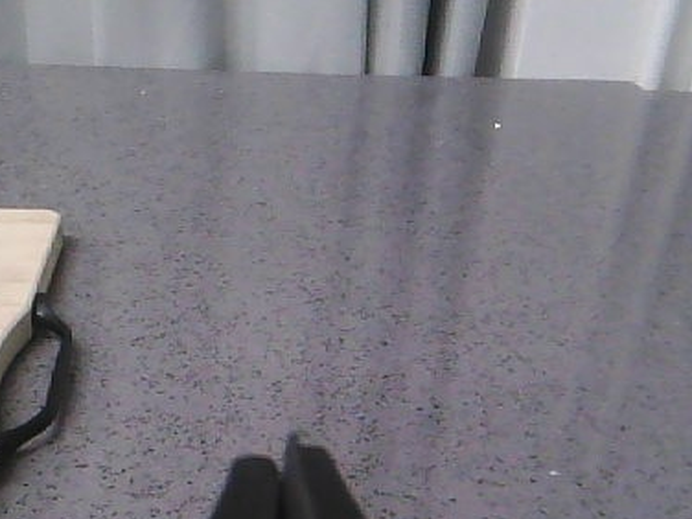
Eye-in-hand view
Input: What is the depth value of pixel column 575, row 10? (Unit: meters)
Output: 0.783 m or so.
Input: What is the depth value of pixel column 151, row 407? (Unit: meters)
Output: 0.365 m or so.
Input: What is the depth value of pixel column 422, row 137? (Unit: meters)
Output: 0.665 m or so.
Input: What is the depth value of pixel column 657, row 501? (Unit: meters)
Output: 0.346 m or so.
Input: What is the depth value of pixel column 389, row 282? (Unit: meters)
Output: 0.476 m or so.
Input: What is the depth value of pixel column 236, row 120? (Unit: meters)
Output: 0.669 m or so.
